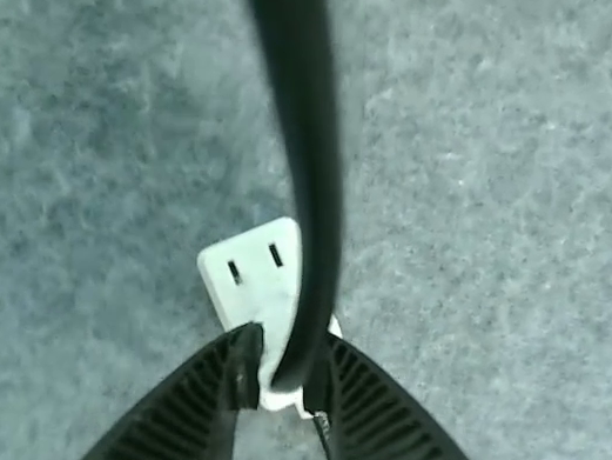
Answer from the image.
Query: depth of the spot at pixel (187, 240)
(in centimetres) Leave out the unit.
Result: 12
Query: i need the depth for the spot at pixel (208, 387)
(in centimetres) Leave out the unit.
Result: 10
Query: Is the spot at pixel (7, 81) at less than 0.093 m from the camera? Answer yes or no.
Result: no
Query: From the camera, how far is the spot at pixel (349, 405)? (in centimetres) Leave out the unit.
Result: 10
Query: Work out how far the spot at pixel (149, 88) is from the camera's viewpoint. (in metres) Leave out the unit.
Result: 0.12
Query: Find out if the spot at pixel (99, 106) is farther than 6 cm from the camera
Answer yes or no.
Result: yes
